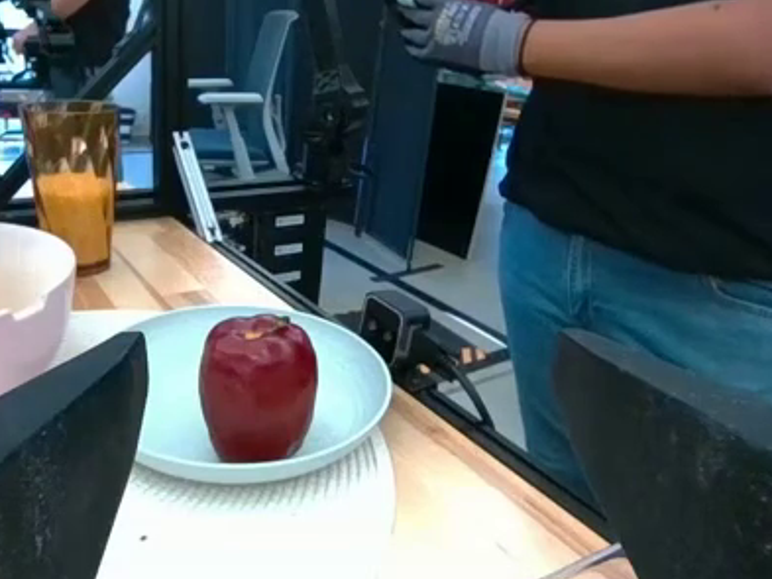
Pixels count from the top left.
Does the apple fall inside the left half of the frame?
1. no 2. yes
2. yes

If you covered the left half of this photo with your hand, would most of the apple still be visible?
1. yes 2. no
2. no

